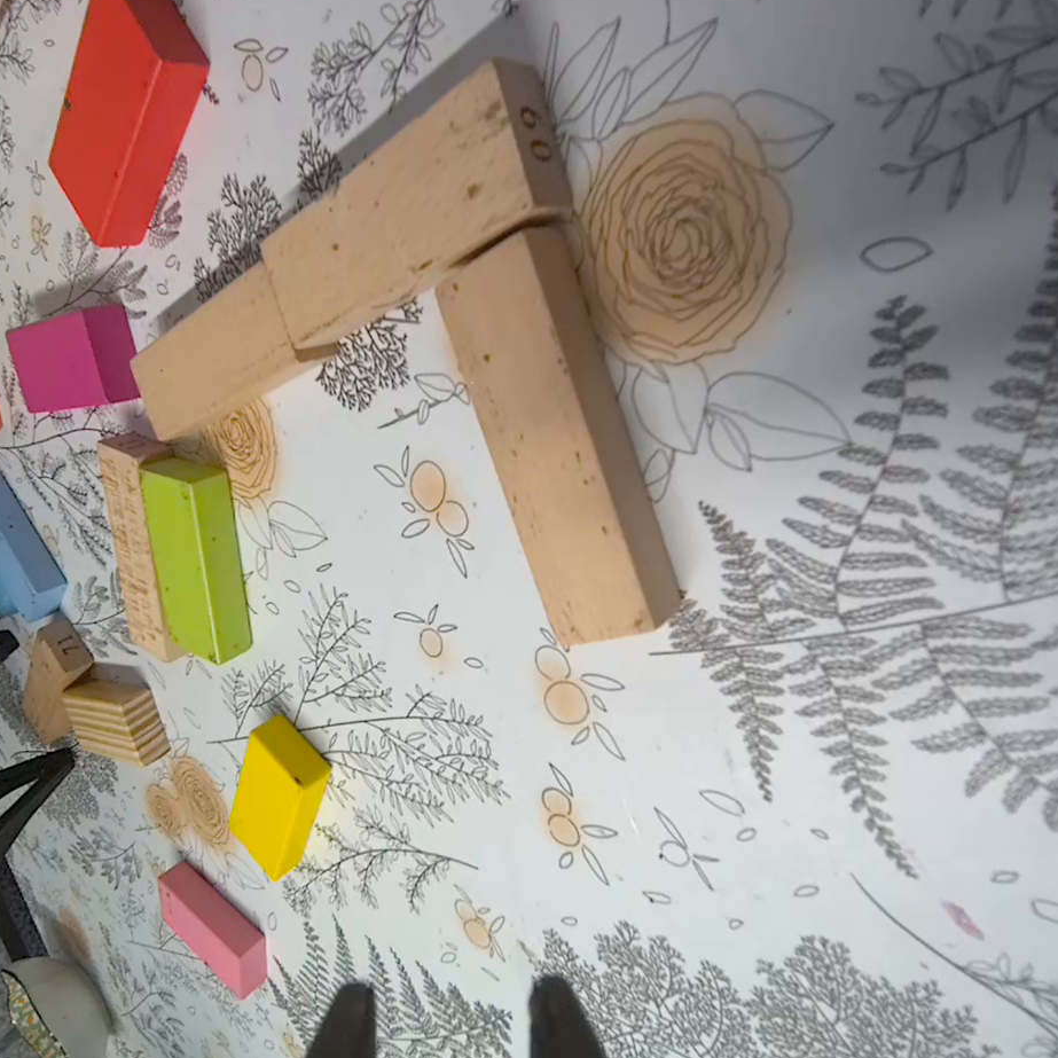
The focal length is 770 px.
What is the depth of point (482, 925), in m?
0.24
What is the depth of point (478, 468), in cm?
18.6
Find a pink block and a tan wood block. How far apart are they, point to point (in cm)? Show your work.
Pink block: pixel (206, 919), depth ≈ 34.8 cm
Tan wood block: pixel (512, 304), depth ≈ 15.0 cm
Difference in the image plane ≈ 22.7 cm
Depth difference = 34.8 − 15.0 = 19.8 cm
Straight-line distance = √(difference in the image plane² + depth difference²) = √(22.7² + 19.8²) = 30.1 cm
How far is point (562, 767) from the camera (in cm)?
20.0
